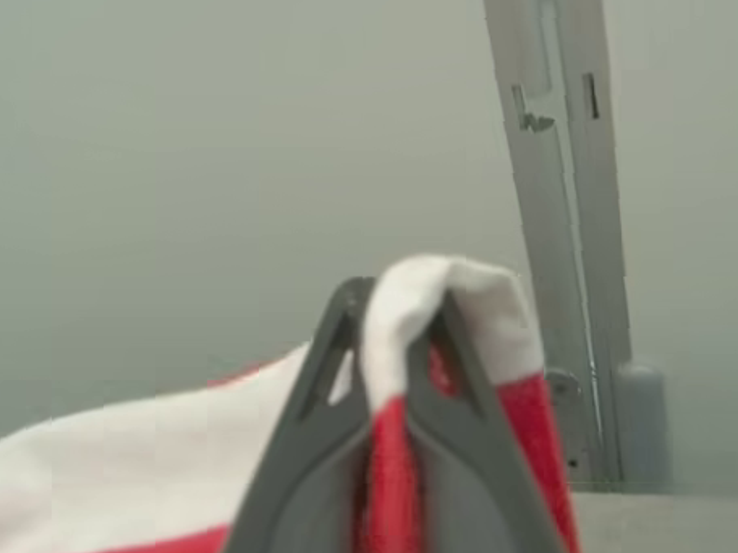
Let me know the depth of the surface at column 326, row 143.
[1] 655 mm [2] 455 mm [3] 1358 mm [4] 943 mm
1
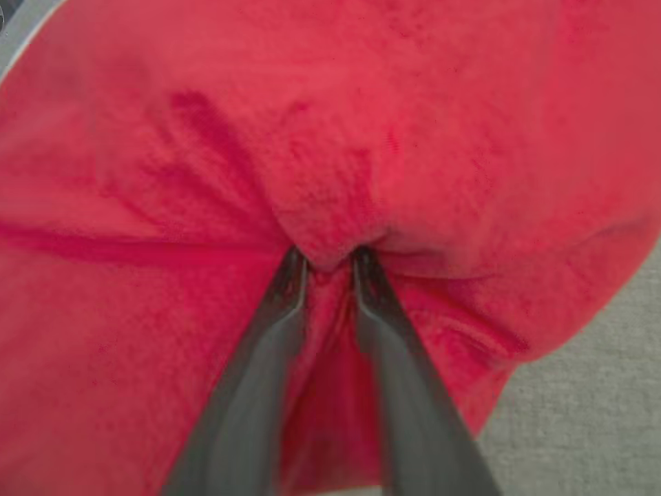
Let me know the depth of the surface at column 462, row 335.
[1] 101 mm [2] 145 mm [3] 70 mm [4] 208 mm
1
